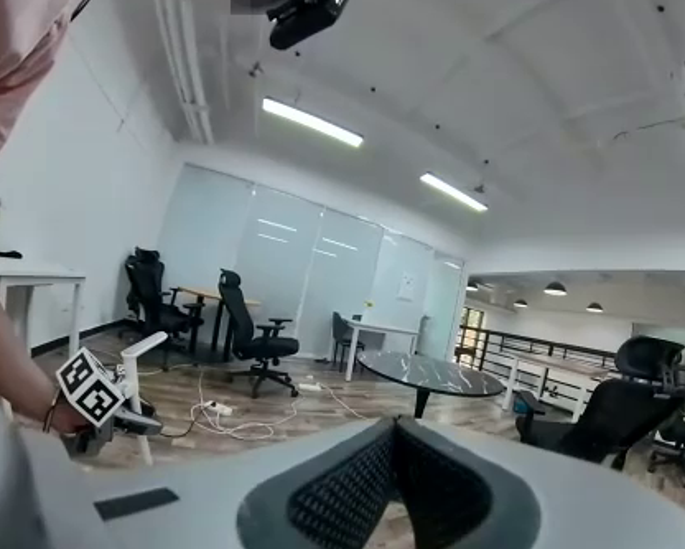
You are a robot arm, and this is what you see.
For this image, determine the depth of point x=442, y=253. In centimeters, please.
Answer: about 453.3 cm
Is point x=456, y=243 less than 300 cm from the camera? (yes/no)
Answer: no
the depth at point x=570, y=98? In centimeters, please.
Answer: about 172.6 cm
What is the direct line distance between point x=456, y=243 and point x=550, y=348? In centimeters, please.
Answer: about 266.9 cm
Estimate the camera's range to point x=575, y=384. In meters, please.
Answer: about 2.269 m
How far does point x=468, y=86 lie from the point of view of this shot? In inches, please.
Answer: about 90.7 in
